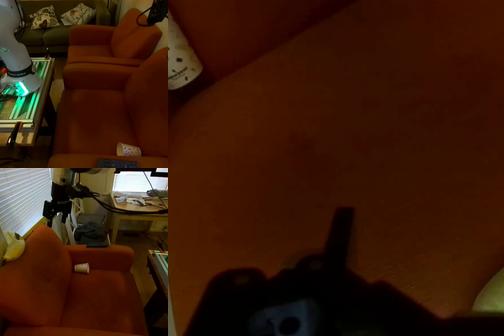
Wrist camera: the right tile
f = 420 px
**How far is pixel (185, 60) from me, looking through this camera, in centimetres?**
59 cm

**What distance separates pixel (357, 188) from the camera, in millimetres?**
403 mm

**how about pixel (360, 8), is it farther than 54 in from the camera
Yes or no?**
no

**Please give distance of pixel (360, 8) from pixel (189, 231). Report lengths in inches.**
14 in

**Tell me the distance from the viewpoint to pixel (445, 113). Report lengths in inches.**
16 in

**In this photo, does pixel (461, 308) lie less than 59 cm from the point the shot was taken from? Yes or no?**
yes

